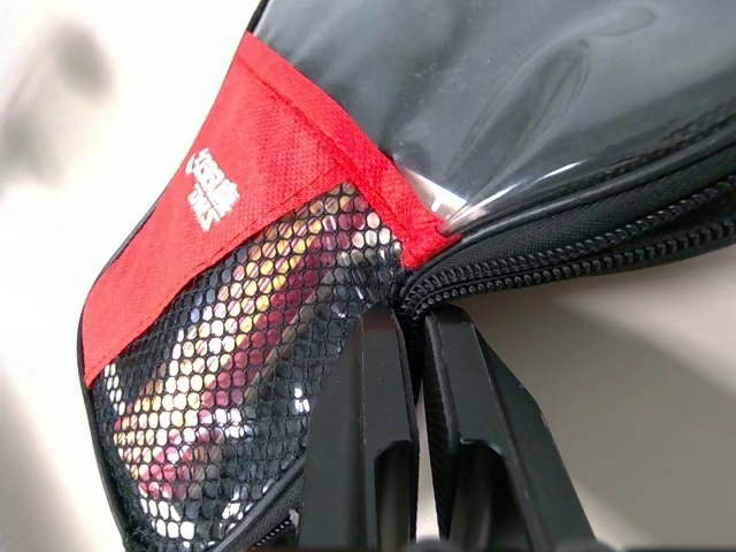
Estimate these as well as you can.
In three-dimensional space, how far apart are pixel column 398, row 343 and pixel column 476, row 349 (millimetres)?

approx. 12 millimetres

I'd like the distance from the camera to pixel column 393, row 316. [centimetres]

approx. 8.3 centimetres

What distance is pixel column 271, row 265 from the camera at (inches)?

approx. 4.9 inches

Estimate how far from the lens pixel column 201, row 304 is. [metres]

approx. 0.129 metres

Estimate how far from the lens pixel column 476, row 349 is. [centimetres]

approx. 7.2 centimetres

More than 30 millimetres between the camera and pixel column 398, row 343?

yep

